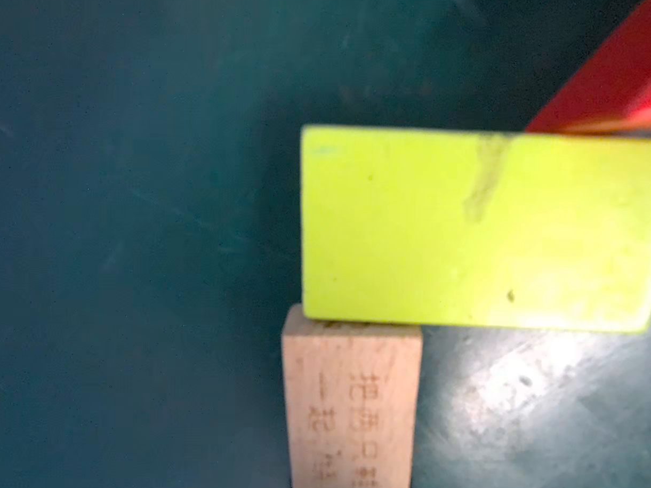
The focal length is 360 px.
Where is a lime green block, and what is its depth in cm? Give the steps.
Position in the image: (459, 228)
Opposite edges: (495, 325), (503, 133)
Size in pixels = √((503 − 495)² + (325 − 133)²) = 192 px
Actual size ≈ 2.9 cm
Distance = focal length × actual size ÷ size in pixels = 360 × 2.9 ÷ 192 = 5.4 cm
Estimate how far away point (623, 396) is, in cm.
8.1
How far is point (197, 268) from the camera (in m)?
0.076
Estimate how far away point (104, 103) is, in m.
0.067
